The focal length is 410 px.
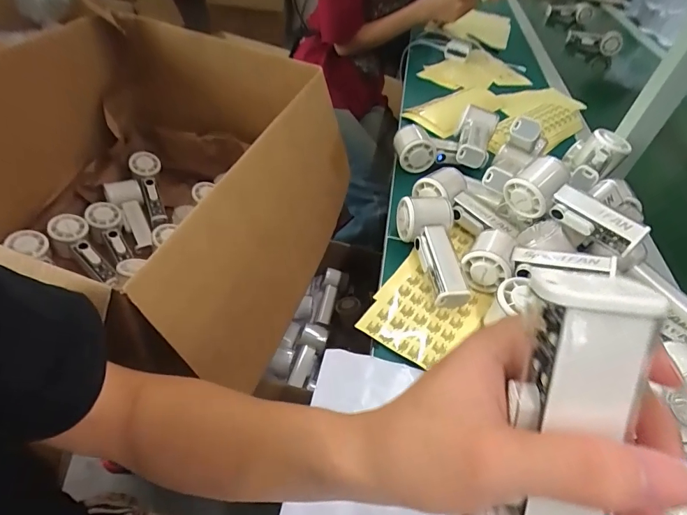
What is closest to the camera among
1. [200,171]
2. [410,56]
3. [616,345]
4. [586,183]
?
[616,345]

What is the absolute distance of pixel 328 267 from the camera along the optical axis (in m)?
1.022

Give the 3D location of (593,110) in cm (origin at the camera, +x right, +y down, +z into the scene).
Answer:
(99.9, -58.8, 163.7)

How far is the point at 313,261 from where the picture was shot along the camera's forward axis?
23.13 inches

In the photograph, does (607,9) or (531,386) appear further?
(607,9)

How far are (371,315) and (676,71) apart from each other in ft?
1.883

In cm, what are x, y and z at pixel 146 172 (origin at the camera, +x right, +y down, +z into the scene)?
(-40.3, -17.3, 83.6)

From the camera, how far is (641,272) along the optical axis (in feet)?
1.594

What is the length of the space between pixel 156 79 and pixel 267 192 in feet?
1.747

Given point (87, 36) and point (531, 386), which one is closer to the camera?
point (531, 386)

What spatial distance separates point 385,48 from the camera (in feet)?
3.833

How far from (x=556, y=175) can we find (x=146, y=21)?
0.714 meters

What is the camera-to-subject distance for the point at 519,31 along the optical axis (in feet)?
4.185

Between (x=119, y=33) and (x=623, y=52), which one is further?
(x=623, y=52)

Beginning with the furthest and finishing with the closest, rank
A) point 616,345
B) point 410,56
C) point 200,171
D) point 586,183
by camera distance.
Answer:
point 410,56, point 200,171, point 586,183, point 616,345

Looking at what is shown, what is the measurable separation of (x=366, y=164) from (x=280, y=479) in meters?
0.993

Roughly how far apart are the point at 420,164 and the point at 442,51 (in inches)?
21.83

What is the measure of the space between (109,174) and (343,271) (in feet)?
1.805

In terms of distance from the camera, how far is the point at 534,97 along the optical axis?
91.5 cm

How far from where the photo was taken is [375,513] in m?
0.308

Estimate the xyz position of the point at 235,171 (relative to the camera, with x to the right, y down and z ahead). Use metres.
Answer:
(-0.113, -0.090, 0.427)

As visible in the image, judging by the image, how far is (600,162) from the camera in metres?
0.566

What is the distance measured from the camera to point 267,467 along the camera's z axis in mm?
214
